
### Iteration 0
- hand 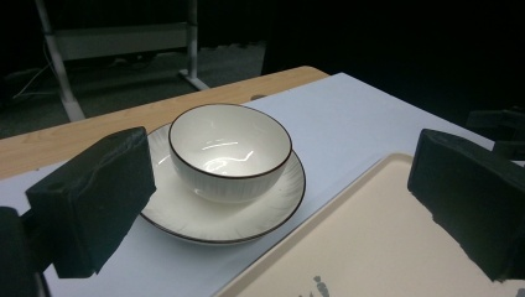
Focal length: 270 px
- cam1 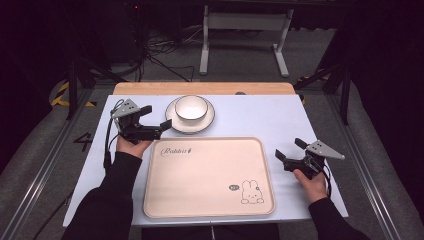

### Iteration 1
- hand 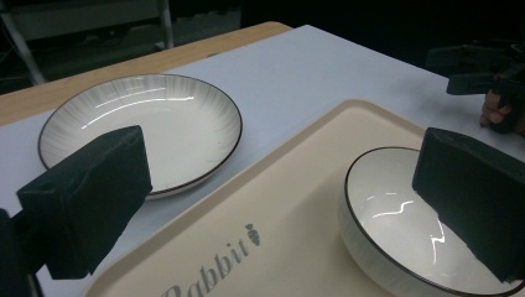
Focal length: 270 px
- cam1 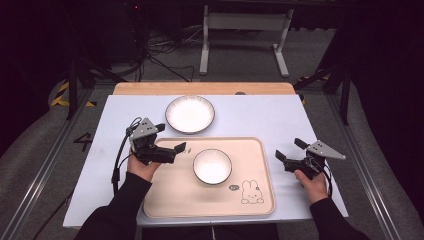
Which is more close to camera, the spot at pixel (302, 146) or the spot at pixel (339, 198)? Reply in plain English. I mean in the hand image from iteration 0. The spot at pixel (339, 198) is closest.
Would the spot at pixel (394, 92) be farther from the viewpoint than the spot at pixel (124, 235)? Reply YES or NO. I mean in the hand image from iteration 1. YES
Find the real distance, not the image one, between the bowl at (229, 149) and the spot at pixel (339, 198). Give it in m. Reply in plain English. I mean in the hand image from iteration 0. Around 0.142 m, point to point.
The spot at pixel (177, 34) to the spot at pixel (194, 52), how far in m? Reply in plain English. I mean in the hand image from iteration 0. 0.143 m
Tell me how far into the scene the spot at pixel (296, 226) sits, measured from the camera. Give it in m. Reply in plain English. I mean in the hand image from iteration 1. The depth is 0.228 m.
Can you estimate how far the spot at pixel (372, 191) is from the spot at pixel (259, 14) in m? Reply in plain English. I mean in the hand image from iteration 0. Best guess: 2.545 m.
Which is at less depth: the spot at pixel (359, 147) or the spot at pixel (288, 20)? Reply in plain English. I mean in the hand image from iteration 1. The spot at pixel (359, 147) is closer to the camera.
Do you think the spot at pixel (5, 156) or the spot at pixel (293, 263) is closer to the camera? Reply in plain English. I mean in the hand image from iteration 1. It looks like the spot at pixel (293, 263) is nearer.
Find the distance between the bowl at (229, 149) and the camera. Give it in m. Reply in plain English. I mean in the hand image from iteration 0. It's roughly 0.334 m from the lens.
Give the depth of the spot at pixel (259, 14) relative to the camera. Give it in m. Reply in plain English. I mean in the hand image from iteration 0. Looks like 2.505 m.
